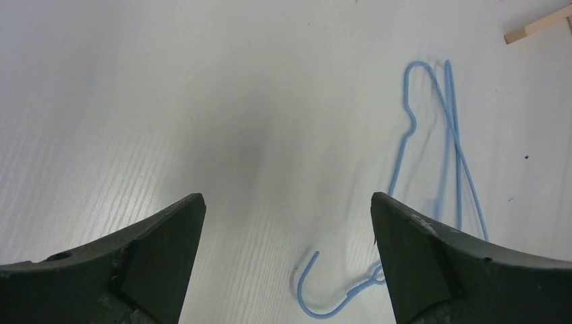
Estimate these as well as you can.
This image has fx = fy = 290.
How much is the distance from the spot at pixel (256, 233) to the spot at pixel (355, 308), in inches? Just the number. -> 4.8
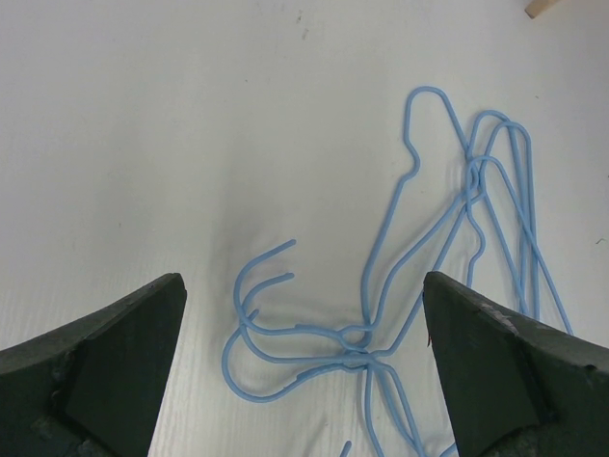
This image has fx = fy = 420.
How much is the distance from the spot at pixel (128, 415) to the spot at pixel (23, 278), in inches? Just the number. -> 8.4
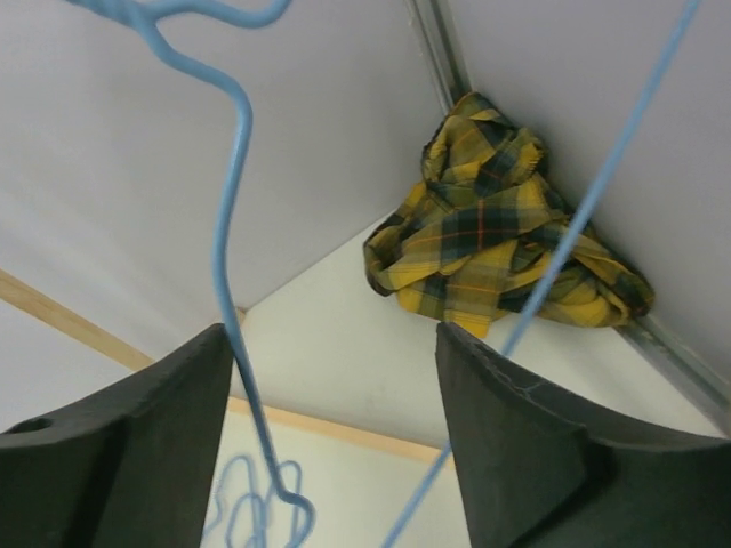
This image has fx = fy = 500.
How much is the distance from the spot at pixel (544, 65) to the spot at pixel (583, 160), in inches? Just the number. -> 3.8
